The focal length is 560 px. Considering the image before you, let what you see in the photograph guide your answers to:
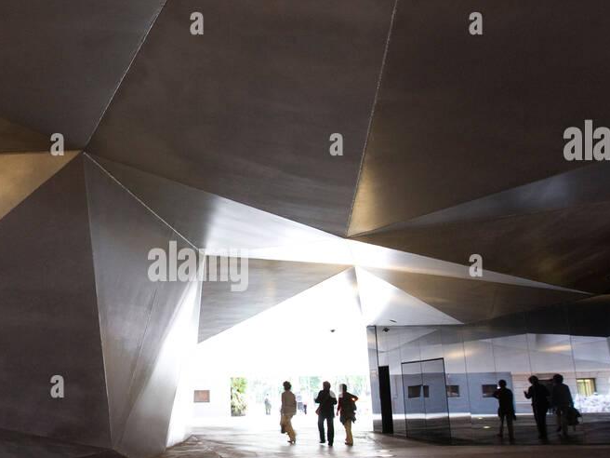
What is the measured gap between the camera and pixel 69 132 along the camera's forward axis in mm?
8113

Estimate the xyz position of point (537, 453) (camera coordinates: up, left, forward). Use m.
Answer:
(-6.27, -6.29, 16.18)

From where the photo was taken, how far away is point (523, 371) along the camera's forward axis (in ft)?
67.3

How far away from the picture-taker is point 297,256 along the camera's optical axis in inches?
615

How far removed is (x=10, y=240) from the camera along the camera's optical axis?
885cm

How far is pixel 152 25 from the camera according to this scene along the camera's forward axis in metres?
6.08

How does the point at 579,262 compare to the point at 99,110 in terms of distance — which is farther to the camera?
the point at 579,262

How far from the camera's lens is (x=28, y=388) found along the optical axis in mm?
9732

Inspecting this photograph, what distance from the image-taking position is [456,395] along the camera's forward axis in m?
22.7

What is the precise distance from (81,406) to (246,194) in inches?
207

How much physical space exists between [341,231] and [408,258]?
12.8 ft

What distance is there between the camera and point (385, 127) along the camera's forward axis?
8353 mm

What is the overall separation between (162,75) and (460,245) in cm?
996

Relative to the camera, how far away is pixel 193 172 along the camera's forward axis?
956 cm

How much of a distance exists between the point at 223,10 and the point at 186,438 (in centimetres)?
1740

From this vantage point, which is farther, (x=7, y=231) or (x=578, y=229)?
(x=578, y=229)

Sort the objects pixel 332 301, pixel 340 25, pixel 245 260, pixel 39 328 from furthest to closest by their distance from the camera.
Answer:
pixel 332 301
pixel 245 260
pixel 39 328
pixel 340 25

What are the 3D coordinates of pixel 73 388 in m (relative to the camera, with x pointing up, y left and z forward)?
(-3.06, 4.45, 9.92)

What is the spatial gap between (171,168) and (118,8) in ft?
12.5

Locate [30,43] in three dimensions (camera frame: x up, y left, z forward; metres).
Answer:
(2.02, 3.00, 5.98)

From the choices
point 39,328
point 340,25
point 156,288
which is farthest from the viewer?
point 156,288

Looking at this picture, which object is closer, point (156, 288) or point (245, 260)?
point (156, 288)

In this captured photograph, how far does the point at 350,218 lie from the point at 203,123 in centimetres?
476
